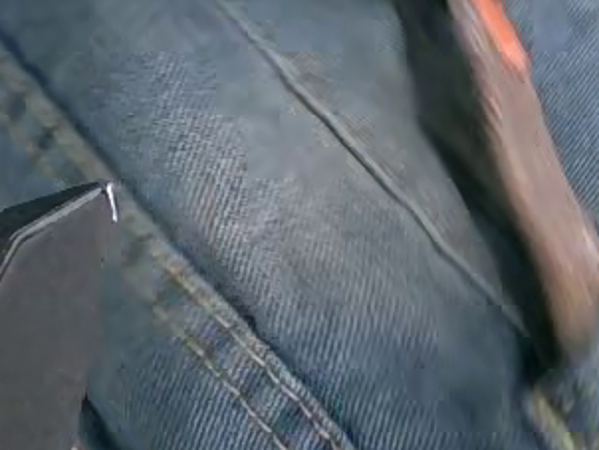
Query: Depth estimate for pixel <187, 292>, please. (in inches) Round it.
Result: About 6 inches
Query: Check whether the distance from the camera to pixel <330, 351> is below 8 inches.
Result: Yes
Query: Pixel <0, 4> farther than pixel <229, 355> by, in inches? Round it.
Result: About 1 inch
